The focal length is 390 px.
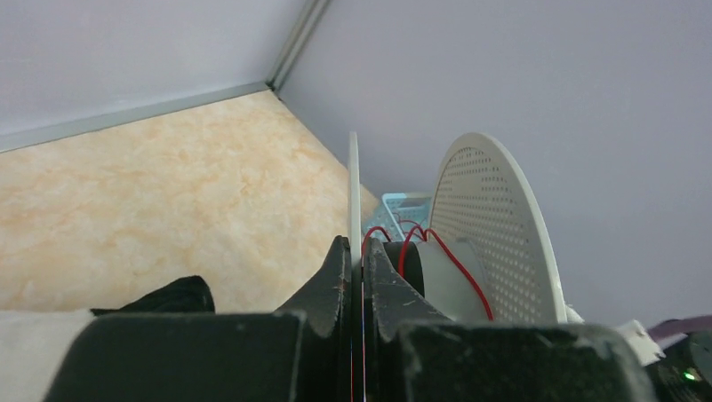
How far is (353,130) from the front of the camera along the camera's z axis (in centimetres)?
83.1

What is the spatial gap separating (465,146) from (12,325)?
1.002 ft

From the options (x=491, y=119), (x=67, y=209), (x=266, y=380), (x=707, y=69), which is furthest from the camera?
(x=491, y=119)

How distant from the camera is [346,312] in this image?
85mm

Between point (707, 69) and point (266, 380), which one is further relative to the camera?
point (707, 69)

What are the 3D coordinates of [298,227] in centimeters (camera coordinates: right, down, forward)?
(-9.3, 4.3, 62.0)

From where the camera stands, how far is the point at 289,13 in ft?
2.371

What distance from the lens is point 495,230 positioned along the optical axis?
0.169 meters

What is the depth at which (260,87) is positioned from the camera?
80.7 cm

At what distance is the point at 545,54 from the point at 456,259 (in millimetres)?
552

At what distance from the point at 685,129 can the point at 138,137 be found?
802mm

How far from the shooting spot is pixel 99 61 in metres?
0.488

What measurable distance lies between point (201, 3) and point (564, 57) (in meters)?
0.554

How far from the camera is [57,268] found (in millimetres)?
401

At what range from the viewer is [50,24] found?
40.7 cm

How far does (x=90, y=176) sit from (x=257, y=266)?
0.238 metres

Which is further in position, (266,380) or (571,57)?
(571,57)

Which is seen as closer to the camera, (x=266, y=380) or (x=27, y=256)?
(x=266, y=380)

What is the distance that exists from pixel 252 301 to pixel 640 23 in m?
0.661

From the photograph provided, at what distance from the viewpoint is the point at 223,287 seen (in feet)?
1.602

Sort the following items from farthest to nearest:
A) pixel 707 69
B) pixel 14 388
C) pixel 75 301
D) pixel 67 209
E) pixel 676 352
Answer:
pixel 707 69, pixel 67 209, pixel 75 301, pixel 676 352, pixel 14 388

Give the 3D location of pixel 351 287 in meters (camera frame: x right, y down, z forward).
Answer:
(-0.001, 0.022, 0.098)

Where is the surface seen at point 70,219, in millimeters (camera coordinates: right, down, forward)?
(-325, 21, 437)
